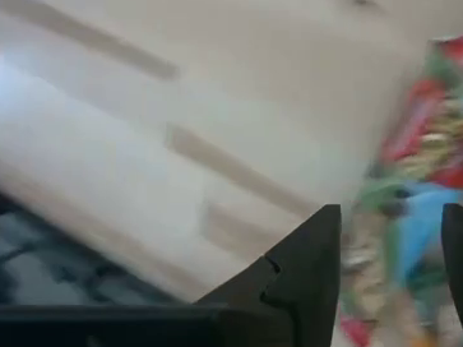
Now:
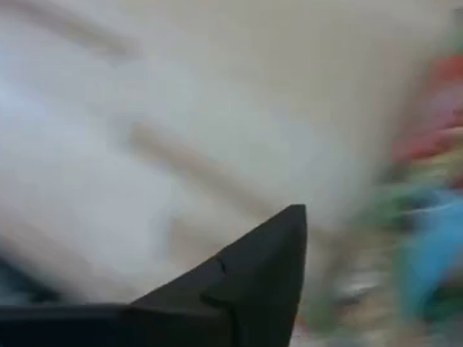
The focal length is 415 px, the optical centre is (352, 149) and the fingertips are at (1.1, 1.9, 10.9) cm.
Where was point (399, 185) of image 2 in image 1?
[385, 179]
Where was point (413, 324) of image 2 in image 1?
[400, 292]
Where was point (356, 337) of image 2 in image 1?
[357, 301]
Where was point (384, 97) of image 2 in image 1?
[374, 109]
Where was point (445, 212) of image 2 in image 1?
[422, 201]
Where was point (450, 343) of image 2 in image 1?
[429, 308]
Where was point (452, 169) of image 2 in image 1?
[425, 165]
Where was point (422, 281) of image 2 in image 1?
[406, 257]
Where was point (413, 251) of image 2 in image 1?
[398, 233]
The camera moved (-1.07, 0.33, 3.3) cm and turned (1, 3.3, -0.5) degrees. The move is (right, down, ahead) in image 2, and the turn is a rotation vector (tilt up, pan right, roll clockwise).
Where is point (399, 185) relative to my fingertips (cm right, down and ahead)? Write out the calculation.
Match in image 1: (385, 179)
Lens distortion: small
Corrected for the turn = (385, 179) rotated by (-1, -3.3, 0.5) degrees = (361, 186)
Parallax in x = 361 − 399 = -38 px
Pixels from centre = 361 − 352 = 9 px
Depth = (focal length × move right − pixels from centre × move ahead) / parallax = (415 × (-1.07) − 9 × 3.3) / (-38) = (-444.05 − 29.7) / (-38) = -473.75 / (-38) = 12.5 cm
Right of the camera = (x − centre x) × depth / focal length = (399 − 352) × 12.5 / 415 = 1.4 cm
Down from the camera = (y − centre y) × depth / focal length = (185 − 149) × 12.5 / 415 = 1.1 cm
From the fingertips = (right, down, depth) − fingertips = (1.4, 1.1, 12.5) − (1.1, 1.9, 10.9) = (0.3, -0.8, 1.6) cm
Between the fingers? no
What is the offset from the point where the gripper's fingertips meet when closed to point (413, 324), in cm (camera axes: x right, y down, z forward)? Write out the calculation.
Match in image 1: (400, 292)
Lens distortion: small
Corrected for the turn = (400, 292) rotated by (-1, -3.3, 0.5) degrees = (375, 300)
Parallax in x = 375 − 413 = -38 px
Pixels from centre = 375 − 352 = 23 px
Depth = (focal length × move right − pixels from centre × move ahead) / parallax = (415 × (-1.07) − 23 × 3.3) / (-38) = (-444.05 − 75.9) / (-38) = -519.95 / (-38) = 13.7 cm
Right of the camera = (x − centre x) × depth / focal length = (413 − 352) × 13.7 / 415 = 2.0 cm
Down from the camera = (y − centre y) × depth / focal length = (324 − 149) × 13.7 / 415 = 5.8 cm
From the fingertips = (right, down, depth) − fingertips = (2.0, 5.8, 13.7) − (1.1, 1.9, 10.9) = (0.9, 3.9, 2.8) cm
Between the fingers? no
